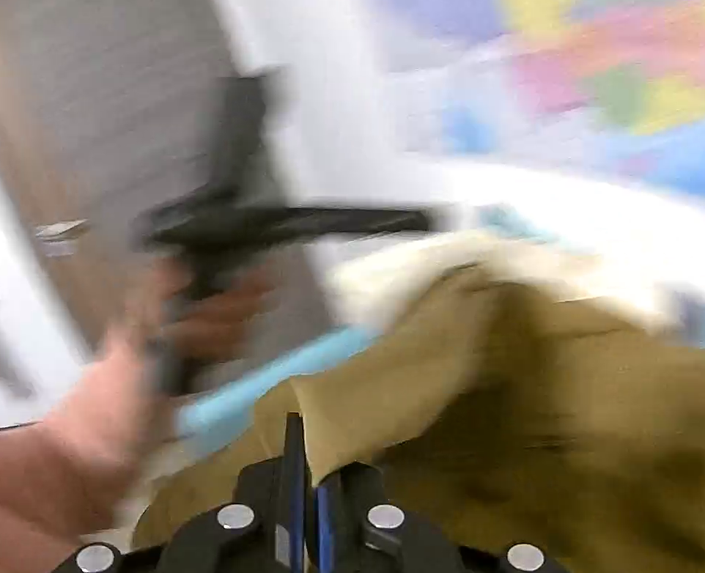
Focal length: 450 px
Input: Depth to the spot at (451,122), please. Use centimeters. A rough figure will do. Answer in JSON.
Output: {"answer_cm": 74}
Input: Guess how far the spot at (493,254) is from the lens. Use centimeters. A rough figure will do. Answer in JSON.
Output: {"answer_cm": 58}
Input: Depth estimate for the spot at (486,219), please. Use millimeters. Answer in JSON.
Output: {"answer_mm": 777}
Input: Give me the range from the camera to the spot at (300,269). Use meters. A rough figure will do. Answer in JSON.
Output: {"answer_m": 1.68}
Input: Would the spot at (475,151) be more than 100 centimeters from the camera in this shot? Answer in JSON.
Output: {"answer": false}
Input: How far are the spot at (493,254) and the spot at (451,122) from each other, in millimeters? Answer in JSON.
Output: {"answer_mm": 288}
